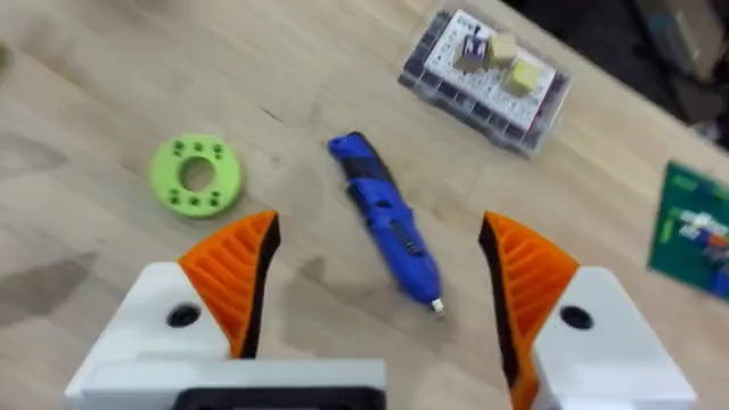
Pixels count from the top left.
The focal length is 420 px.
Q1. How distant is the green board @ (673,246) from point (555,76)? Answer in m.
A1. about 0.283 m

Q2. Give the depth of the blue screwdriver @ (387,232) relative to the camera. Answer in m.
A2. about 0.448 m

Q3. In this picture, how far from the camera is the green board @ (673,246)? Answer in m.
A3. about 0.565 m

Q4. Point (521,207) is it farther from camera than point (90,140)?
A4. yes

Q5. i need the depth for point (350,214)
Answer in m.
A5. about 0.484 m

